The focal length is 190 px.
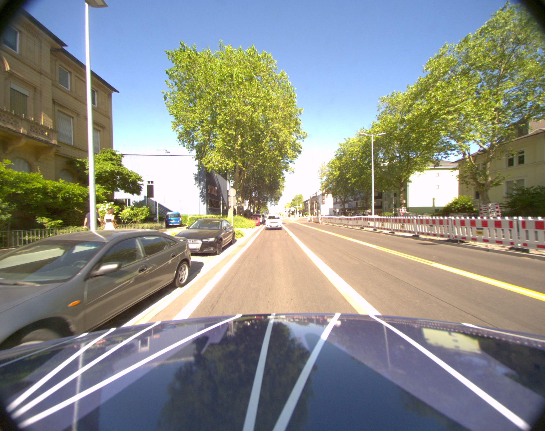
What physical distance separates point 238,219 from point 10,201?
16488 millimetres

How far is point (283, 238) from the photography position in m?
13.8

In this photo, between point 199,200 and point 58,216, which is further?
point 199,200

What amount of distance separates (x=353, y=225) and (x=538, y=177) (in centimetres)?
2199

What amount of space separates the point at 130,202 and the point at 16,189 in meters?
29.3

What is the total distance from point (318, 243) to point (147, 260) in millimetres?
8750

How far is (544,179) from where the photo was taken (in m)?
20.7

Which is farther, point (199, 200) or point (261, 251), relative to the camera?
point (199, 200)

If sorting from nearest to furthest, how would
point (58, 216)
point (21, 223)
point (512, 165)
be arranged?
point (21, 223), point (58, 216), point (512, 165)

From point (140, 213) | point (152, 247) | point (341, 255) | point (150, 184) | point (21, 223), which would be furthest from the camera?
point (150, 184)

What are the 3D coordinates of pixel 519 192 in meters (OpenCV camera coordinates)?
(25.56, -2.65, 19.90)

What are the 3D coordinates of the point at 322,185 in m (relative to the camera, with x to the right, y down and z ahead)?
(15.08, -9.82, 59.55)

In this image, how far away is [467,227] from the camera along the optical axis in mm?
7669

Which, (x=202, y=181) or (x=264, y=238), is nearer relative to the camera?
(x=264, y=238)

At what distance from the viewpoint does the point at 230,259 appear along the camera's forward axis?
25.2ft

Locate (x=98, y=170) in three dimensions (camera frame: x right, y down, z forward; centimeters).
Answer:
(-1078, -288, 1180)

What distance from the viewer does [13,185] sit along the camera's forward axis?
7806mm

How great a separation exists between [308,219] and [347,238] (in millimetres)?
32148

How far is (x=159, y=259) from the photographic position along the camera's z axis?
3.96 meters

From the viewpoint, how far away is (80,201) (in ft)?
34.3

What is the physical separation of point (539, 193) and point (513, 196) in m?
2.05

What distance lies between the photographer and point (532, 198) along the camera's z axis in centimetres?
1872

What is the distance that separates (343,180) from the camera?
48.7 m
